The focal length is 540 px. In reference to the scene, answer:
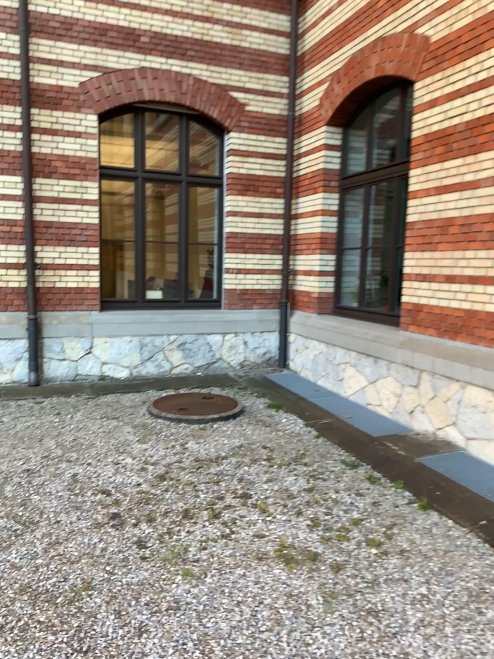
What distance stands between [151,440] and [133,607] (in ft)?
7.16

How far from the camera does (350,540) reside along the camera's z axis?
3.04 m

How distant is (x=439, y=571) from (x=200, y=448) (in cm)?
215

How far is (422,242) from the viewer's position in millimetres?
4961

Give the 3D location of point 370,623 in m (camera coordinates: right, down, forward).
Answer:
(0.54, 1.31, 2.36)

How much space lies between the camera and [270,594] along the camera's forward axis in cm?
253

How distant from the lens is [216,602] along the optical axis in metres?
2.46

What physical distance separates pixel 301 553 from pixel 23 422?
3139 mm

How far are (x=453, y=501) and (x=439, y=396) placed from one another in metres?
1.44

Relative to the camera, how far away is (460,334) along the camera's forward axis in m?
4.59

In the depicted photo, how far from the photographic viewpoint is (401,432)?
4.75 metres

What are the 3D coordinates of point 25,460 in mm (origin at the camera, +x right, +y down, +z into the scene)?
(-1655, 1041, 4066)

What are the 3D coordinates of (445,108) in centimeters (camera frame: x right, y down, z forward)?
(171, -183, 464)

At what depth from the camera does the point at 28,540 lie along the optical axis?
2939 mm

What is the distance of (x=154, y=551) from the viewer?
9.39 feet

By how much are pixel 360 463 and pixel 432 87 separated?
3.28 m

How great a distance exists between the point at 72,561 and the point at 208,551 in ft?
2.29

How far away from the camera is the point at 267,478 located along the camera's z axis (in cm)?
384
